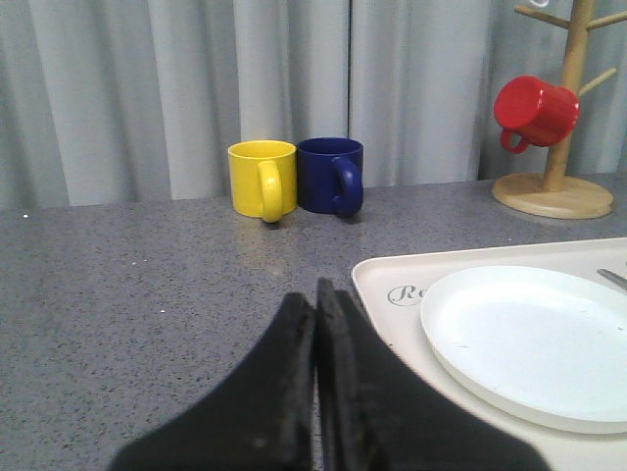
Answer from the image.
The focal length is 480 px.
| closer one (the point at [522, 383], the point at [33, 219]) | the point at [522, 383] |
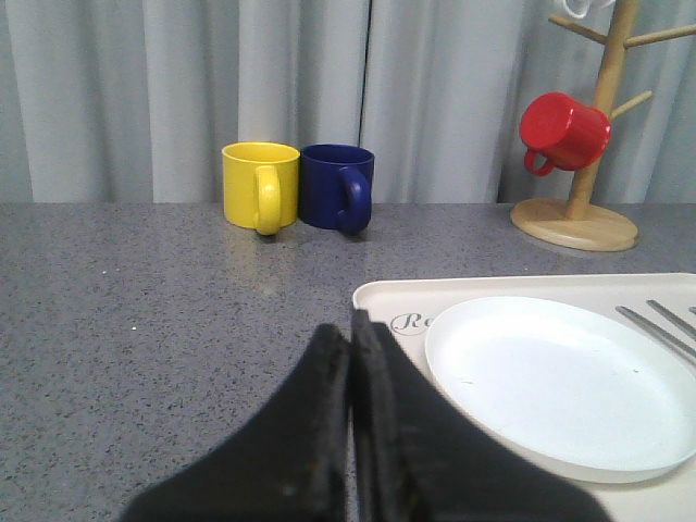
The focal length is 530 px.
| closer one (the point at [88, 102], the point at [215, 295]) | the point at [215, 295] |
